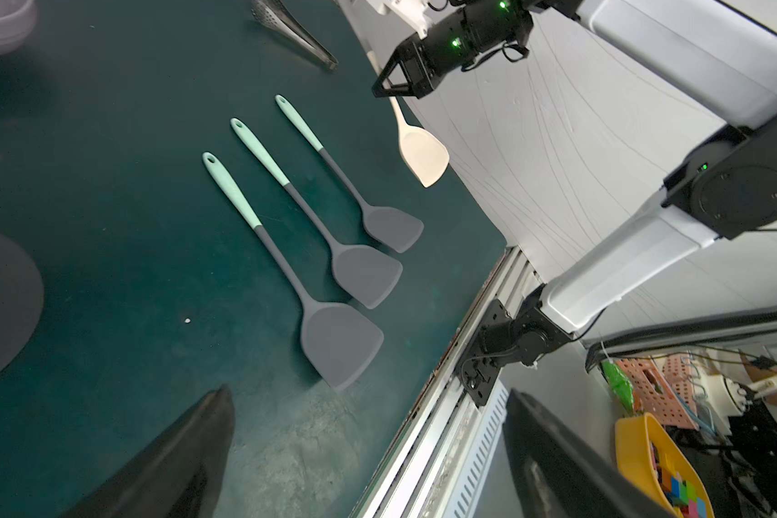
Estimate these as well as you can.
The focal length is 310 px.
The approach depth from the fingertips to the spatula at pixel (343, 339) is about 21.7 centimetres.
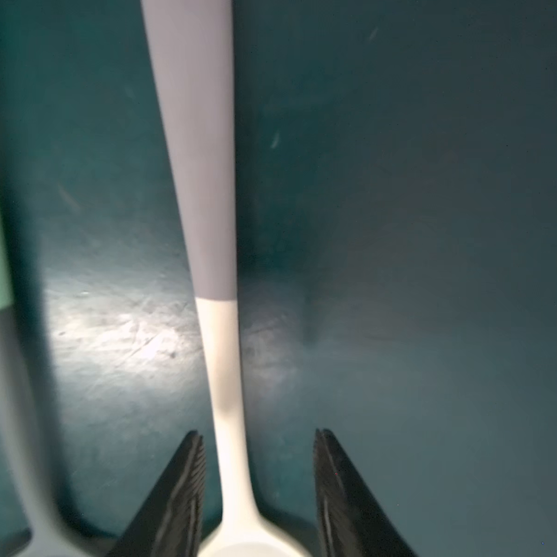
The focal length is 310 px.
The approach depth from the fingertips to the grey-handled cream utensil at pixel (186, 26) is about 3.0 centimetres.
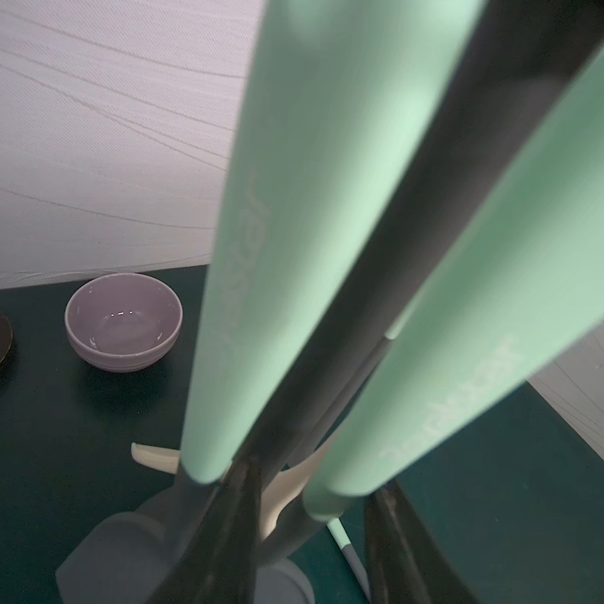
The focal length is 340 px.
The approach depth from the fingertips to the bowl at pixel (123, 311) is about 29.0 centimetres.
